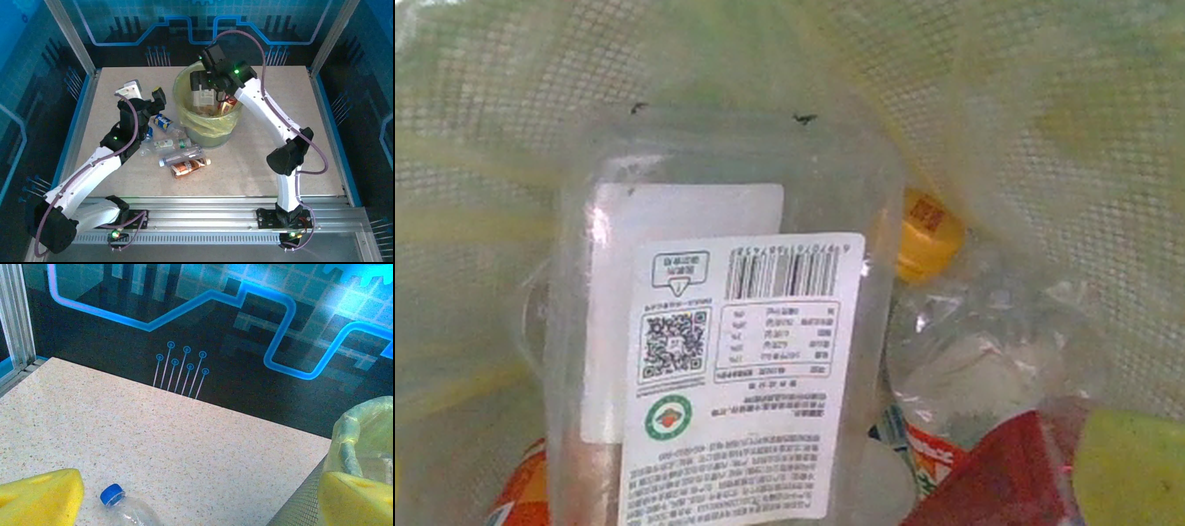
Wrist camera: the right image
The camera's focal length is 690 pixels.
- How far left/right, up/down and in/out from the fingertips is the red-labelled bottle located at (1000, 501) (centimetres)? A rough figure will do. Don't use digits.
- right by six centimetres, then down by six centimetres, then forward by four centimetres
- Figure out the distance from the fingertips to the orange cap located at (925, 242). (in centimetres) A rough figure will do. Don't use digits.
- fourteen centimetres
